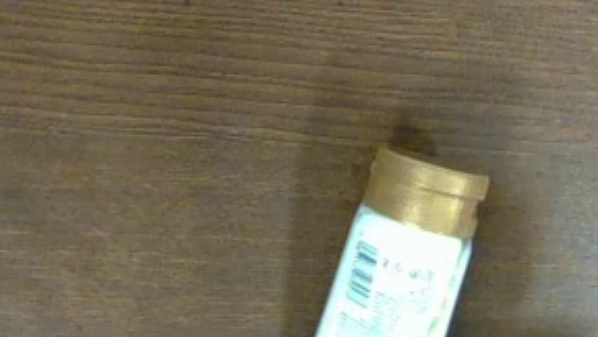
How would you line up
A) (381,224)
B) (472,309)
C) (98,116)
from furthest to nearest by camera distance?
(472,309) → (98,116) → (381,224)

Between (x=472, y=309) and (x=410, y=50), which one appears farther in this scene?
(x=472, y=309)

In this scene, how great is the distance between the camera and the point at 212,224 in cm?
30.7

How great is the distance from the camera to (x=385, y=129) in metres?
0.307

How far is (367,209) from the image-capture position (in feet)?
0.921

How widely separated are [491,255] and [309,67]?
0.405 feet

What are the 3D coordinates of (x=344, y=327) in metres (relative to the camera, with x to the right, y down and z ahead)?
(0.019, 0.064, 0.284)

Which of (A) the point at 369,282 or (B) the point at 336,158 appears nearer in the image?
(A) the point at 369,282

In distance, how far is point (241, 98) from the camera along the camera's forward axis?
0.299 metres

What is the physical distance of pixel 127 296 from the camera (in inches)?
12.18

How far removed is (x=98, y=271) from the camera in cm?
30.6

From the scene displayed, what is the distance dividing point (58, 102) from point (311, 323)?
0.151m

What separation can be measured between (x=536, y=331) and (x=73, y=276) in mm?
217

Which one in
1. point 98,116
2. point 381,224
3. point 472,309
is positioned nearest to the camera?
point 381,224

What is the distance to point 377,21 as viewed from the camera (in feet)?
0.981

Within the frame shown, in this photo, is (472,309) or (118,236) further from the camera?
(472,309)

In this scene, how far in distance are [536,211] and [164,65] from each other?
0.185 m

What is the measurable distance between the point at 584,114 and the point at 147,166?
0.667ft

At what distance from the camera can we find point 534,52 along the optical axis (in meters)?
0.308

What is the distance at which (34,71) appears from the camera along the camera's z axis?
0.290 m

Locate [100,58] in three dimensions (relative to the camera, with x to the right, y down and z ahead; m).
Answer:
(-0.087, -0.048, 0.291)

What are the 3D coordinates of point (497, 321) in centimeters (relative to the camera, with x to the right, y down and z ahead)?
(9.4, 7.2, 32.7)

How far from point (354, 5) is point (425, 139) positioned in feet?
0.228
